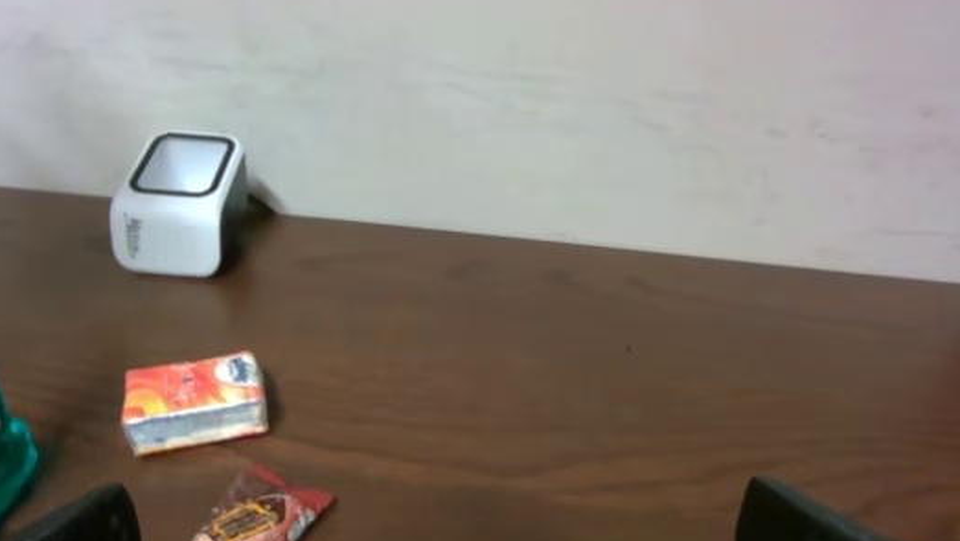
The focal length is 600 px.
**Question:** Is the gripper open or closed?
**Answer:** The gripper is open.

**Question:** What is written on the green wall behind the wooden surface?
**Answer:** The wall is whitish, with no visible writing.

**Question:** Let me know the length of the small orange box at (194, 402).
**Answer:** ~7.2cm

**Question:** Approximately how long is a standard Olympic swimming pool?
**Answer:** A standard Olympic swimming pool is 50 metres long.

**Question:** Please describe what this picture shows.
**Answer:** The picture shows a brown wood-grain surface against a pale wall, holding a white device with a dark-rimmed square top, a small orange and white packet, a red snack wrapper, and a partly visible teal object, with dark gripper tips at the lower edge.

